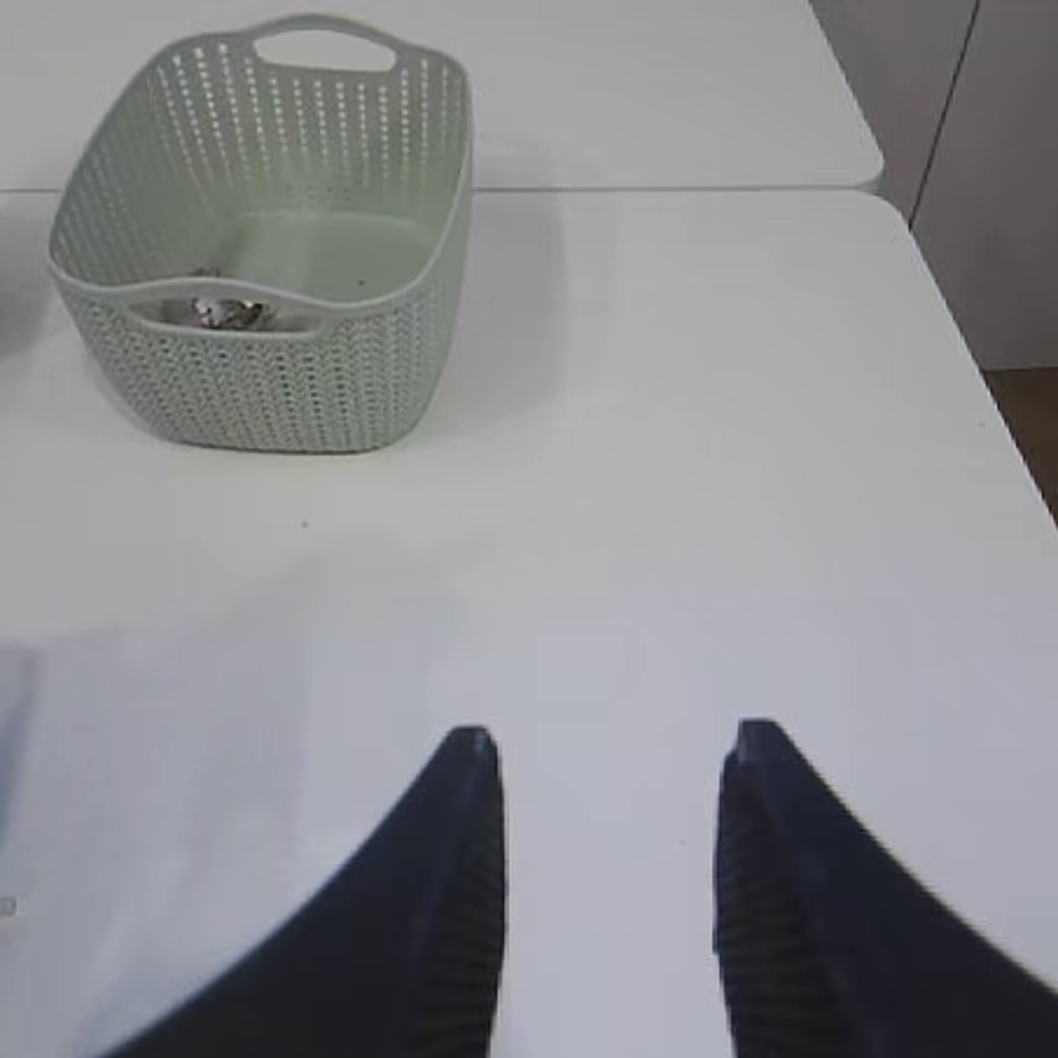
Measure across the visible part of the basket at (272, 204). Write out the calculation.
Physical size ≈ 15.9 cm
Edge pixels: (60, 212), (462, 248)
Size in pixels = √((462 - 60)² + (248 - 212)²) = 404 px
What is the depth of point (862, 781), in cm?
40.8
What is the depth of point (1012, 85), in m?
1.304
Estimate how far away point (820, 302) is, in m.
0.594
